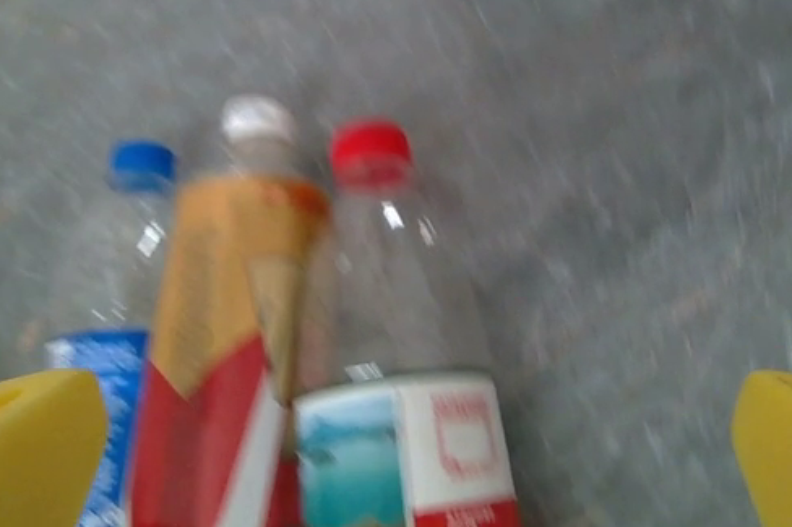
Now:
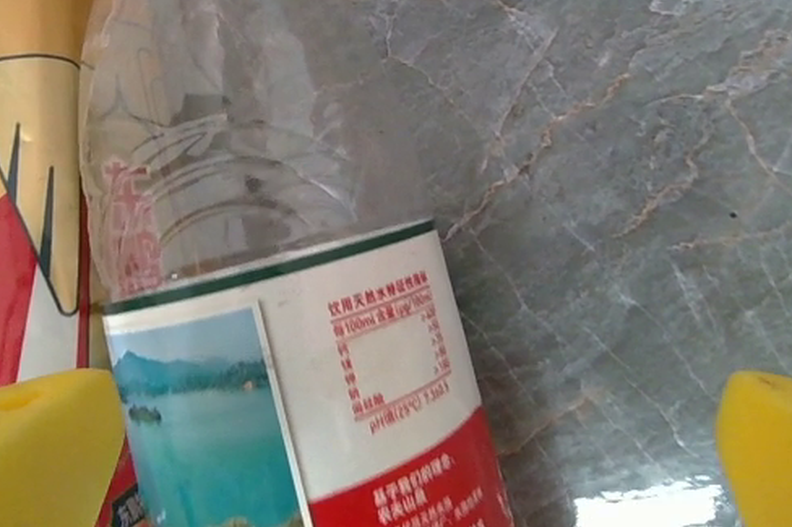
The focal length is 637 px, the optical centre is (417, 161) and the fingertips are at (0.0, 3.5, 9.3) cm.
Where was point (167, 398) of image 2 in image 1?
[336, 444]
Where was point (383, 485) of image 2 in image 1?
[453, 511]
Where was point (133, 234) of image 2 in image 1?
[329, 357]
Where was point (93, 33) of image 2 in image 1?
[317, 250]
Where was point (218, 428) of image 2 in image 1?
[365, 460]
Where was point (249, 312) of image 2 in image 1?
[389, 398]
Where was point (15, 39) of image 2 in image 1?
[277, 250]
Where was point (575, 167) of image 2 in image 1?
[583, 356]
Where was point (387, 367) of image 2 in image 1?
[461, 443]
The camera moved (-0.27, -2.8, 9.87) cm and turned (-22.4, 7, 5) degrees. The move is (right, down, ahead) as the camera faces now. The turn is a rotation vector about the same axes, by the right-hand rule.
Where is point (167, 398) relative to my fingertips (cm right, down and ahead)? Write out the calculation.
Match in image 1: (336, 444)
Lens distortion: small
Without the rotation = (336, 444) rotated by (22.4, -7, -5) degrees = (278, 190)
Parallax in y = 190 − 398 = -208 px
Pixels from centre = 190 − 161 = 29 px
Depth = (focal length × move down − pixels from centre × move ahead) / parallax = (637 × (-2.8) − 29 × 9.87) / (-208) = (-1783.6 − 286.23) / (-208) = -2069.83 / (-208) = 10.0 cm
Right of the camera = (x − centre x) × depth / focal length = (167 − 417) × 10.0 / 637 = -3.9 cm
Down from the camera = (y − centre y) × depth / focal length = (398 − 161) × 10.0 / 637 = 3.7 cm
From the fingertips = (right, down, depth) − fingertips = (-3.9, 3.7, 10.0) − (0.0, 3.5, 9.3) = (-3.9, 0.2, 0.7) cm
Between the fingers? maybe
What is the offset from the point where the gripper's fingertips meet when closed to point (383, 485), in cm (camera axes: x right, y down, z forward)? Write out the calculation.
Match in image 1: (453, 511)
Lens distortion: small
Without the rotation = (453, 511) rotated by (22.4, -7, -5) degrees = (391, 231)
Parallax in y = 231 − 485 = -254 px
Pixels from centre = 231 − 161 = 70 px
Depth = (focal length × move down − pixels from centre × move ahead) / parallax = (637 × (-2.8) − 70 × 9.87) / (-254) = (-1783.6 − 690.9) / (-254) = -2474.5 / (-254) = 9.7 cm
Right of the camera = (x − centre x) × depth / focal length = (383 − 417) × 9.7 / 637 = -0.5 cm
Down from the camera = (y − centre y) × depth / focal length = (485 − 161) × 9.7 / 637 = 4.9 cm
From the fingertips = (right, down, depth) − fingertips = (-0.5, 4.9, 9.7) − (0.0, 3.5, 9.3) = (-0.5, 1.4, 0.4) cm
Between the fingers? maybe
